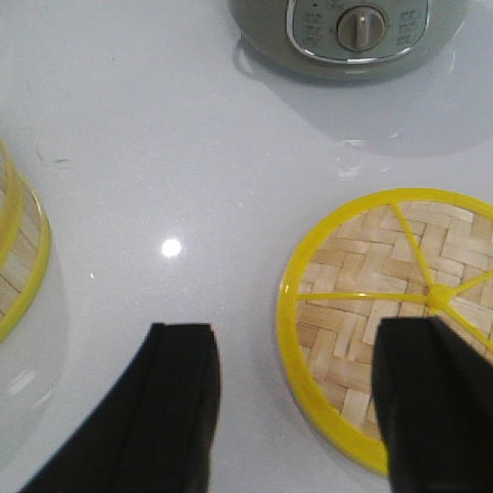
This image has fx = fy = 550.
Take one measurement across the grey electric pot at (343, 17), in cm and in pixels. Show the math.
Actual size: about 21.5 cm
Edge pixels: (234, 17), (463, 17)
Size in pixels = 463 - 234 = 229 px
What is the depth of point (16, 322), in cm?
41.1
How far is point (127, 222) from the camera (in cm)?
46.5
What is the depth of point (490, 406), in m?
0.080
